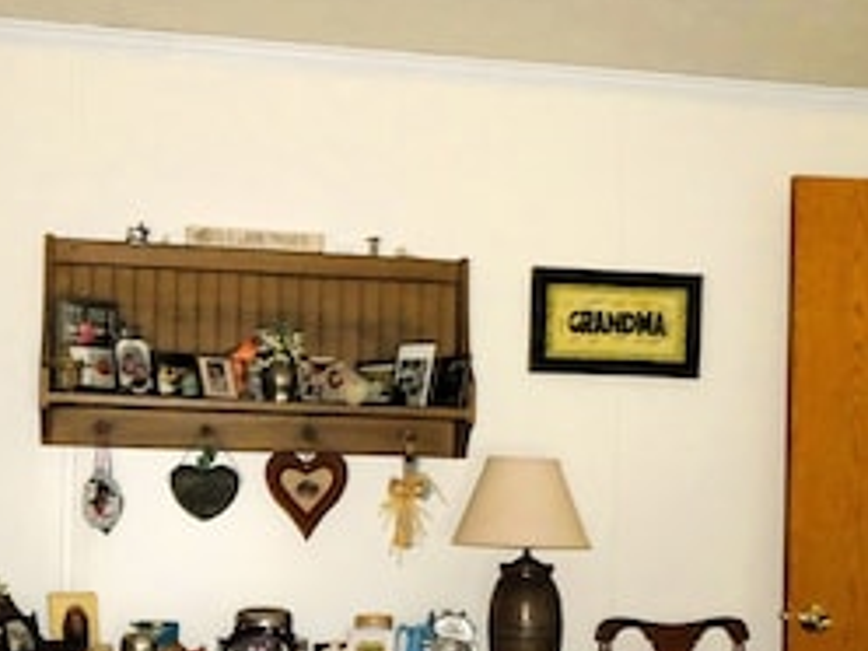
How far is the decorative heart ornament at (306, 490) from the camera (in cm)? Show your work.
Edge pixels: (308, 452), (308, 540)
Physical size ≈ 20.1 cm
Apparent size = 540 - 452 = 88 px
Focal length ≈ 1440 px
Distance from the camera = focal length × physical size / apparent size = 1440 × 20.1 / 88 = 328.9 cm
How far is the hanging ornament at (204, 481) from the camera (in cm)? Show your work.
Edge pixels: (177, 463), (227, 512)
Physical size ≈ 16.0 cm
Apparent size = √((227 - 177)² + (512 - 463)²) = 70 px
Distance from the camera = focal length × physical size / apparent size = 1440 × 16.0 / 70 = 329.1 cm
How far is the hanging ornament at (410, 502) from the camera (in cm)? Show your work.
Edge pixels: (419, 457), (393, 551)
Physical size ≈ 22.7 cm
Apparent size = √((419 - 393)² + (551 - 457)²) = 98 px
Distance from the camera = focal length × physical size / apparent size = 1440 × 22.7 / 98 = 333.6 cm
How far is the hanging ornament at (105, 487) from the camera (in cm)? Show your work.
Edge pixels: (103, 450), (103, 535)
Physical size ≈ 19.2 cm
Apparent size = 535 - 450 = 85 px
Distance from the camera = focal length × physical size / apparent size = 1440 × 19.2 / 85 = 325.3 cm
